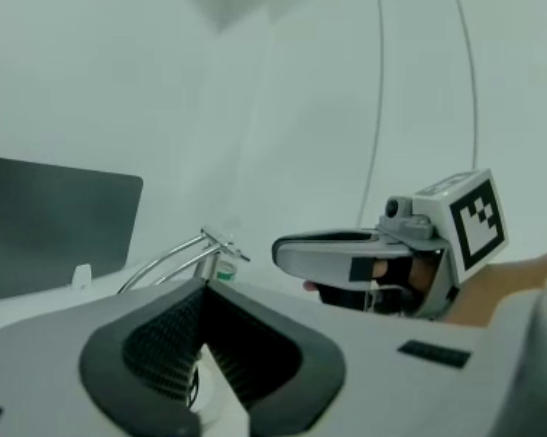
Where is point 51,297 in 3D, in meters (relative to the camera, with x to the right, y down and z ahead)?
(-0.378, 0.168, 0.260)

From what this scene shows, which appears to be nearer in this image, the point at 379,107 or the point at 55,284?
the point at 55,284

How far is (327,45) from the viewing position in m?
0.572

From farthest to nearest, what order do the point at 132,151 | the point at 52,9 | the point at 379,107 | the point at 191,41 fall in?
the point at 379,107 → the point at 191,41 → the point at 132,151 → the point at 52,9

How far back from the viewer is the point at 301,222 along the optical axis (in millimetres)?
646

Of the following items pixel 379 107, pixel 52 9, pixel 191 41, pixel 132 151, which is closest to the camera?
pixel 52 9

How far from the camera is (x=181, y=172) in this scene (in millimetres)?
603

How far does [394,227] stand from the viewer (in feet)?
0.626

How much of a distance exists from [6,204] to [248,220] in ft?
1.947

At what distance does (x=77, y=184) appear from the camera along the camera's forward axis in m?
0.253

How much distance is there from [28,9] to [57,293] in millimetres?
500

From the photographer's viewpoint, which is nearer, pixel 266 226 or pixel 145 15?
pixel 145 15

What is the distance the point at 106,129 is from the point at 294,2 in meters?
0.769

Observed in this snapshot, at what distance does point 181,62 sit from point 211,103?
0.565 ft

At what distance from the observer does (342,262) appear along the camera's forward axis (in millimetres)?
164

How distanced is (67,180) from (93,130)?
12.6cm

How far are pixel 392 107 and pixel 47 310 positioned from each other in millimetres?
904

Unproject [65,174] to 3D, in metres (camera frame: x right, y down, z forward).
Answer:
(-0.305, -0.056, 0.225)

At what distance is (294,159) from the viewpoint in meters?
0.634

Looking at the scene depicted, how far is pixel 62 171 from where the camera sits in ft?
0.717

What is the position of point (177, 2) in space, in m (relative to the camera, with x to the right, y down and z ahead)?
(-0.201, -0.538, 0.344)

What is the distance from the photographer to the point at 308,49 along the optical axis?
58.5cm

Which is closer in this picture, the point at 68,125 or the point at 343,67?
the point at 68,125
